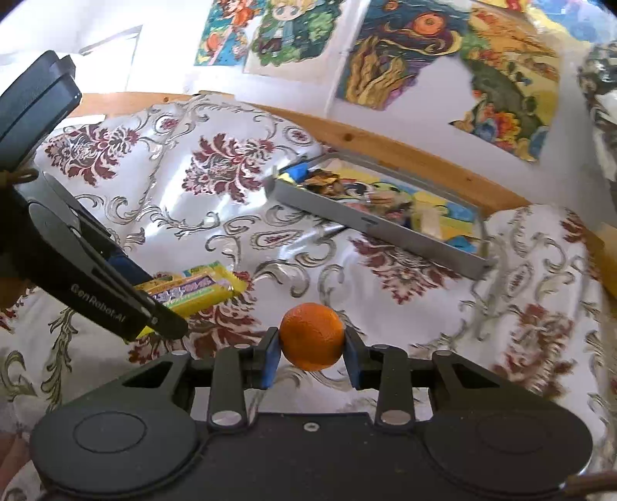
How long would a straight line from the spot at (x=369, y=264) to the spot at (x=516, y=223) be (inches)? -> About 11.9 inches apart.
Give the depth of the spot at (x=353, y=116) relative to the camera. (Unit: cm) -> 64.8 centimetres.
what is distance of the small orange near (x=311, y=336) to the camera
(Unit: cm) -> Around 13.0 centimetres.
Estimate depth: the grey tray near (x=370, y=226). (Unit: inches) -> Its depth is about 16.2 inches.
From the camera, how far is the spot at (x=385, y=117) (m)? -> Estimated at 0.619 metres.
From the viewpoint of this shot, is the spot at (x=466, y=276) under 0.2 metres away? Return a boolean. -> False
